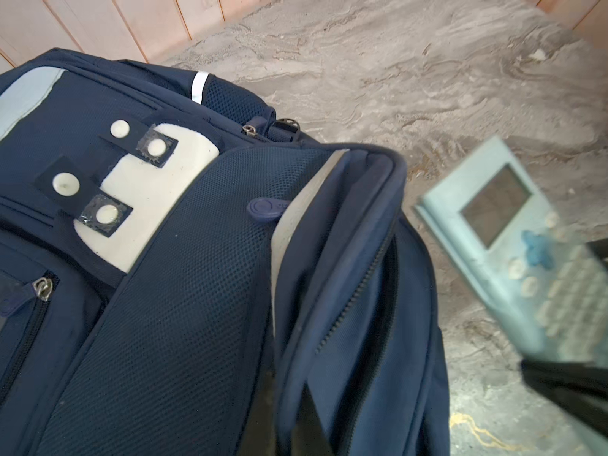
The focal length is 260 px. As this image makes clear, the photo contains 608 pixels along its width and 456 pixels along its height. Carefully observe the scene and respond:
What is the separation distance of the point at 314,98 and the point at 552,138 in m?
0.29

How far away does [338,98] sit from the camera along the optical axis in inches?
13.78

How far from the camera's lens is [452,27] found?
0.40 metres

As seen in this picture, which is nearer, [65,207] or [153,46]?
[65,207]

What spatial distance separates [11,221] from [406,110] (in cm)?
40.4

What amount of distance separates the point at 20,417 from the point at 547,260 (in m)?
0.30

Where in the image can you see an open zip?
[351, 301]

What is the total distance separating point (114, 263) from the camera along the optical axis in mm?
155

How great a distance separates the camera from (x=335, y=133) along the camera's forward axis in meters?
0.33

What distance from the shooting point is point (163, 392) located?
0.11 metres

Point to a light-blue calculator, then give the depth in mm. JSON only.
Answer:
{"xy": [516, 244], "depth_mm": 142}

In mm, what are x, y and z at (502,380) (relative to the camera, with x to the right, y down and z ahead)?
(179, 130, 246)

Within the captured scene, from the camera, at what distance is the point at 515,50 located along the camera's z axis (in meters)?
0.38

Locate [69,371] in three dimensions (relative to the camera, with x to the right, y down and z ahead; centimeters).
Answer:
(-13.4, 7.6, 13.2)

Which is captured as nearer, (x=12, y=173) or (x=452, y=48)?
(x=12, y=173)

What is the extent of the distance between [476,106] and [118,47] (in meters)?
0.50

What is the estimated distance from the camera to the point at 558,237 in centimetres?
15.4

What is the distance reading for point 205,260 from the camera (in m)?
0.13

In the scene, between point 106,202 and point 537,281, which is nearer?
point 537,281
